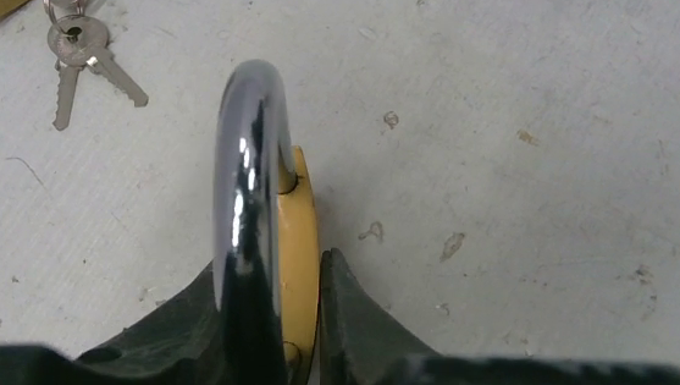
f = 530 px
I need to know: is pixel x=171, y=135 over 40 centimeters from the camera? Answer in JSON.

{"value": false}

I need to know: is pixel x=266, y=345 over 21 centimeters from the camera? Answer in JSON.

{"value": false}

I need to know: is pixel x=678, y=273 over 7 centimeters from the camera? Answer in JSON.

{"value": true}

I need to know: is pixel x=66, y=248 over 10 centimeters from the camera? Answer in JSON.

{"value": true}

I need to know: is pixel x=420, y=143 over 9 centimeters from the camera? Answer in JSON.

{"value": true}

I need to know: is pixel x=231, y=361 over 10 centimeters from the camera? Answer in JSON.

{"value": false}

